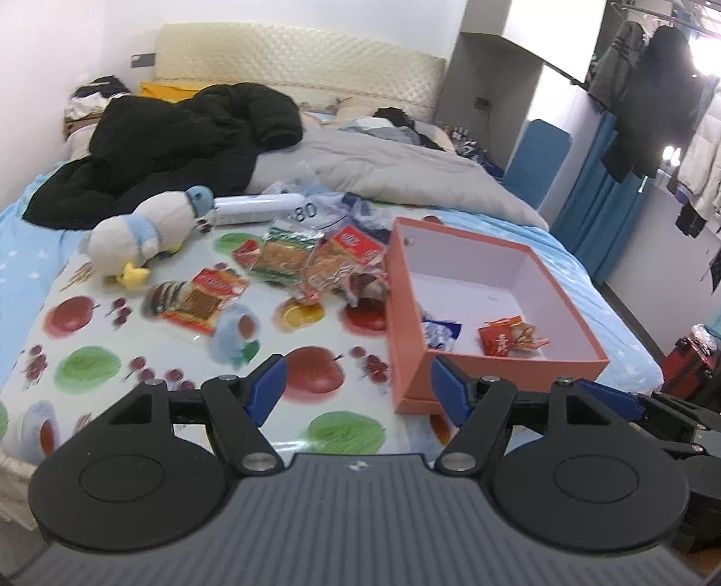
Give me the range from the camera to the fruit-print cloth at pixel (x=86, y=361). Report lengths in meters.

0.338

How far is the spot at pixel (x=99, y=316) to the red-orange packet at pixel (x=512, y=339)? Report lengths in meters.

0.673

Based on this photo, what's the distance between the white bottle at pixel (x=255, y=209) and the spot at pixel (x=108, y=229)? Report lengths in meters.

0.326

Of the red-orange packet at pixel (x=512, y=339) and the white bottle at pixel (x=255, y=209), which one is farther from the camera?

white bottle

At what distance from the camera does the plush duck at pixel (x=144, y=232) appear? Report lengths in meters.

0.465

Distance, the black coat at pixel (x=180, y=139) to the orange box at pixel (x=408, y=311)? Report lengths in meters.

0.653

